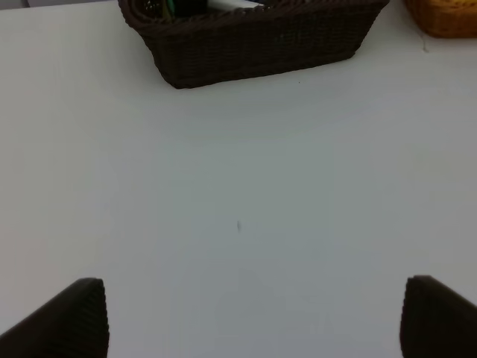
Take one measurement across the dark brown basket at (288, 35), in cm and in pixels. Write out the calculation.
Physical size ~ 24.7 cm
Opposite edges: (145, 44), (360, 44)
Size in pixels = 360 - 145 = 215 px
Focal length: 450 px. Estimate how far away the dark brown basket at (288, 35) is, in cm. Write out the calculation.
Depth = focal length * physical size / size in pixels = 450 * 24.7 / 215 = 51.7 cm
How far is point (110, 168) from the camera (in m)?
0.462
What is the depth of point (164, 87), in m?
0.532
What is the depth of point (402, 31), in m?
0.599
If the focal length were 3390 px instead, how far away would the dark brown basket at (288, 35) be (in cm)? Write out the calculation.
Depth = focal length * physical size / size in pixels = 3390 * 24.7 / 215 = 389.5 cm
